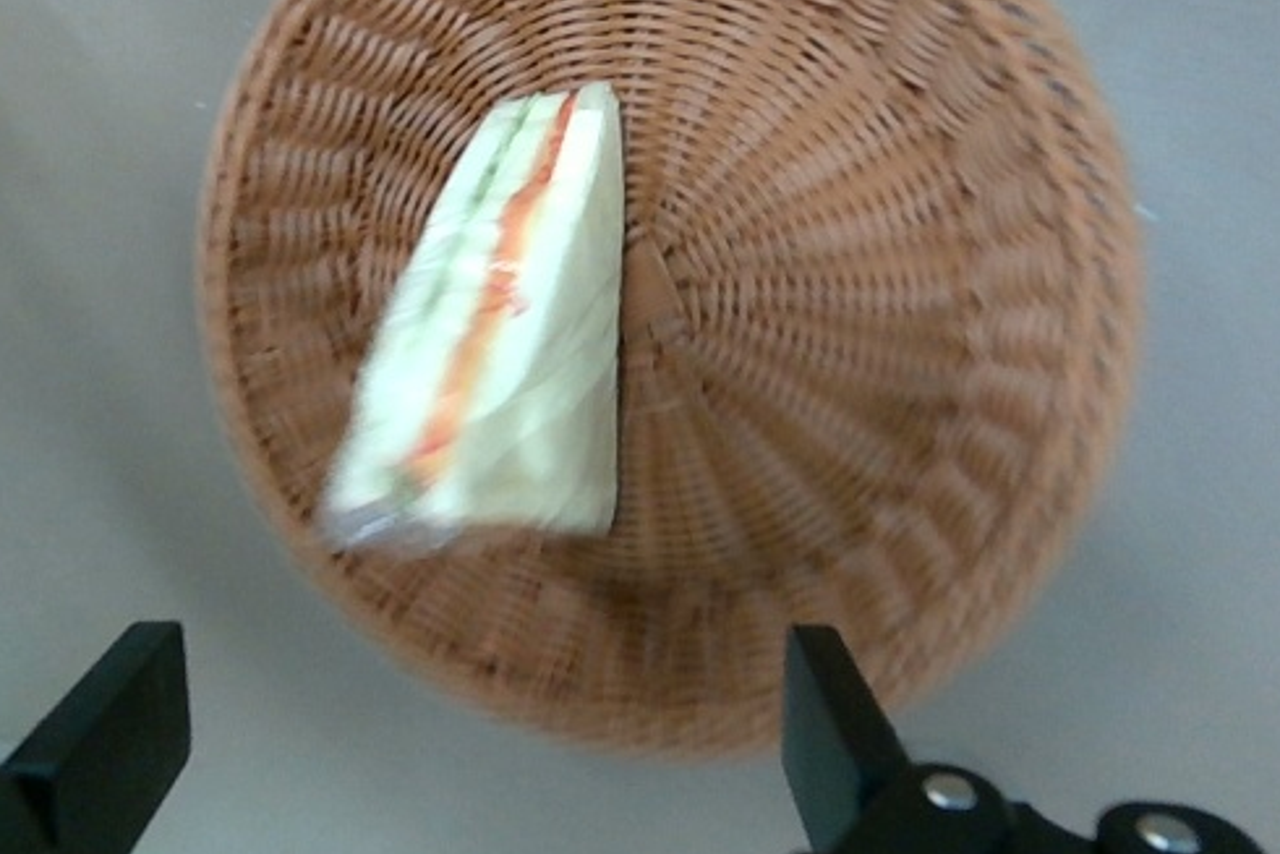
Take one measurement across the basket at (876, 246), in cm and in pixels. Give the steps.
Physical size ≈ 28.9 cm
Edge pixels: (231, 424), (1111, 125)
Size in the image = √((1111 - 231)² + (424 - 125)²) = 929 px
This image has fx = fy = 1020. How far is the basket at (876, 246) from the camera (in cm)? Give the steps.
Depth = focal length · physical size / size in the image = 1020 · 28.9 / 929 = 31.7 cm
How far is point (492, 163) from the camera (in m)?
0.31
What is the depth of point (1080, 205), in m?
0.27
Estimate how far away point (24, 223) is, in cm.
44.2
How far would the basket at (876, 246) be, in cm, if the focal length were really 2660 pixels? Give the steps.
Depth = focal length · physical size / size in the image = 2660 · 28.9 / 929 = 82.7 cm
